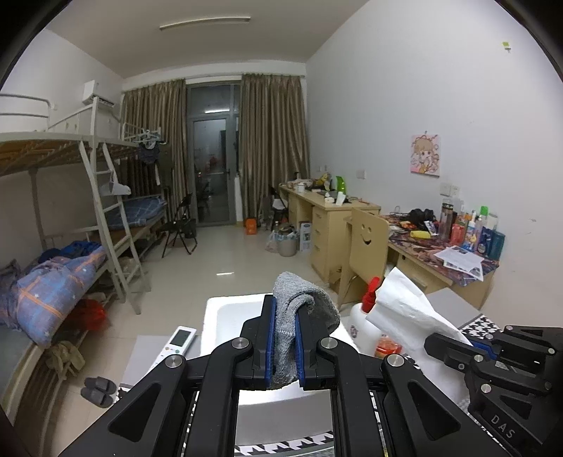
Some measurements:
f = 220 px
(1) How far off is the remote at (178, 343) from whoever took this picture? Reply in plain English.
Solution: I'd estimate 38.5 centimetres.
(2) How far off is the remote at (178, 343) from the white cloth at (405, 309)? Reply in plain English.
Solution: 42.9 centimetres or so.
(3) Please report the distance between the lens and the white cloth at (405, 309). Reply in plain English.
Solution: 13.4 centimetres or so.
(4) depth from camera for the grey sock at (299, 299)
Reply in plain English.
Solution: It's 10.9 centimetres away.
